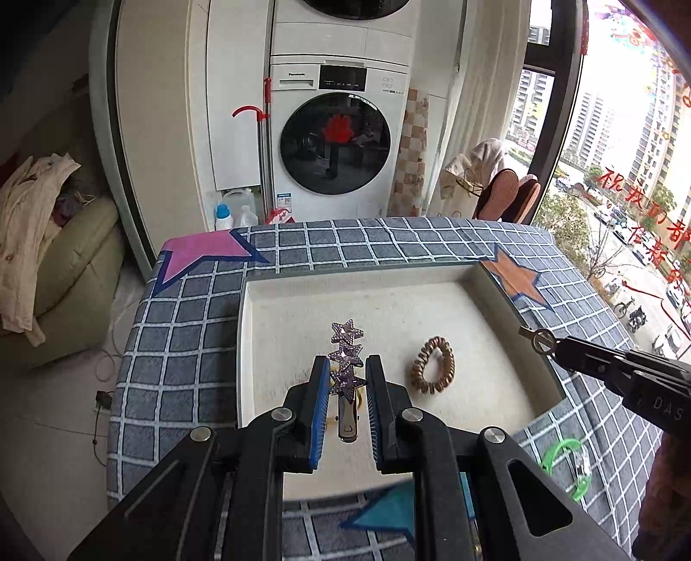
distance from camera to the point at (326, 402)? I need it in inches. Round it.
Its depth is about 4 in.

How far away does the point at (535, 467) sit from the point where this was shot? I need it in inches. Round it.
About 2 in from the camera.

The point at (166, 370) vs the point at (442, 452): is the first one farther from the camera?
yep

